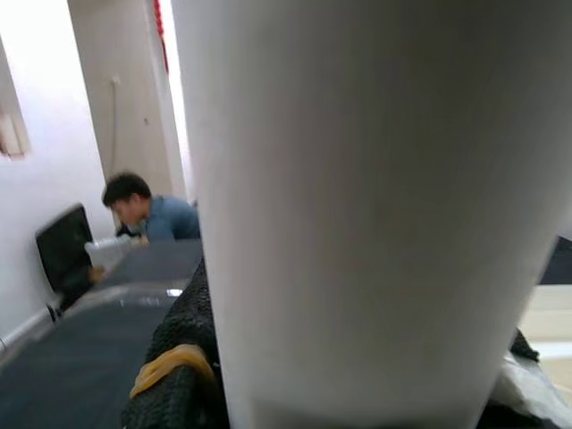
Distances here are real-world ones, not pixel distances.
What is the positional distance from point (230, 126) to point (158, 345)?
0.041 m

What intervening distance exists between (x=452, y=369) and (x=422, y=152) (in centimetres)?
4.1

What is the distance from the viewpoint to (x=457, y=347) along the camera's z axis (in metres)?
0.061

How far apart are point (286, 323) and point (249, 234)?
1.6cm

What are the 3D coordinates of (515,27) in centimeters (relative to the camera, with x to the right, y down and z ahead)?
(2.7, -2.1, 4.3)

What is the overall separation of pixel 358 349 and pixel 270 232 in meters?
0.025

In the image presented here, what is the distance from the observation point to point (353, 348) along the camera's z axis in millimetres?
60

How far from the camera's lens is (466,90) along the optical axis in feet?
0.146

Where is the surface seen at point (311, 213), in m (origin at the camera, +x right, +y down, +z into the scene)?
(0.003, 0.001, 0.052)

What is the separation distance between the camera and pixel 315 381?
64 millimetres

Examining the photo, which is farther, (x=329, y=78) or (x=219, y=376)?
(x=219, y=376)

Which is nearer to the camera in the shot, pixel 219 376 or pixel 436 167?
pixel 436 167

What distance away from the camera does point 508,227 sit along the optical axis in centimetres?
5.2

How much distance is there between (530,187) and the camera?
0.050 m

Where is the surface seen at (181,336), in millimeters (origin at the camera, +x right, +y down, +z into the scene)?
(-19, 24, 66)

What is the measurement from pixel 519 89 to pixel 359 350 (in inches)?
1.76

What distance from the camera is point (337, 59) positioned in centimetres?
4.5

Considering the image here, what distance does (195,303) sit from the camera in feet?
0.228

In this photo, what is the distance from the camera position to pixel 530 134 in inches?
1.85

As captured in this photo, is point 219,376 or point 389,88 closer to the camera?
point 389,88
